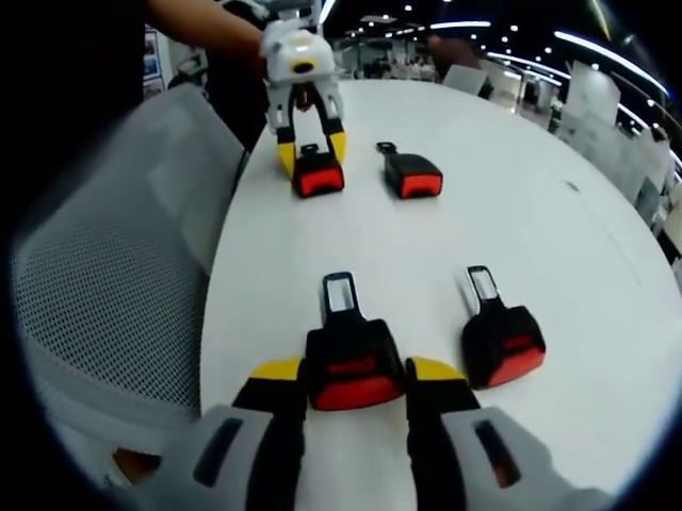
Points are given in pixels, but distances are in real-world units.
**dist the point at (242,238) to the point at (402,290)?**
155mm

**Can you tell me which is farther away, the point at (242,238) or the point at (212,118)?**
It would be the point at (212,118).

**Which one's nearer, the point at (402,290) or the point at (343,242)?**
The point at (402,290) sits closer.

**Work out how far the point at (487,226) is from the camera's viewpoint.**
The camera is 196mm from the point at (487,226).

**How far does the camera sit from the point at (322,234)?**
The depth is 198mm.

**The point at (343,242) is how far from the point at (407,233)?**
57mm

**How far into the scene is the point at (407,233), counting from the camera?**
About 193mm from the camera.

